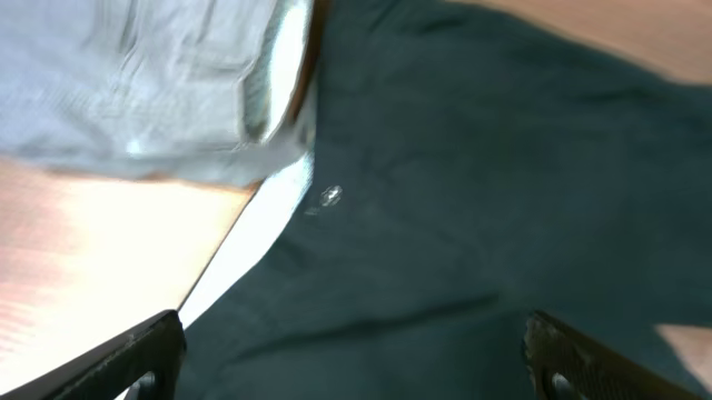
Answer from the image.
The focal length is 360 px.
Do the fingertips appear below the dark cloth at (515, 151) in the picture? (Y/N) Y
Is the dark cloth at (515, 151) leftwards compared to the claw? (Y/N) N
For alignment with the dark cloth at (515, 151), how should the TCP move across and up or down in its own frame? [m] right: 0.164 m, down: 0.045 m
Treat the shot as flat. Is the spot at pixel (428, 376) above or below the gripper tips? below
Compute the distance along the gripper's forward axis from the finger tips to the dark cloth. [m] 0.285 m
